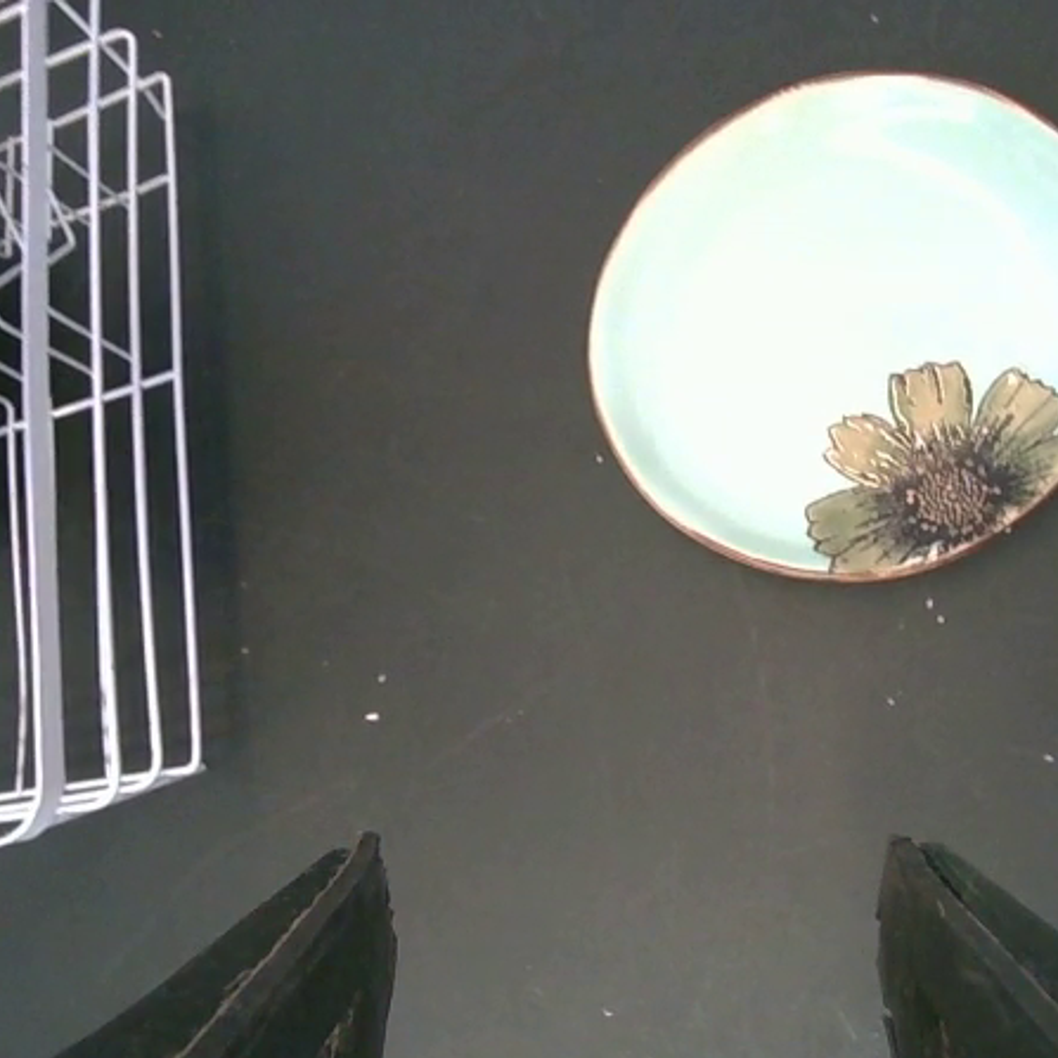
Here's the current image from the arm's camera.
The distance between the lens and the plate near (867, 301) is 362 mm.
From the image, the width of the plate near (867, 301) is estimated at 196 mm.
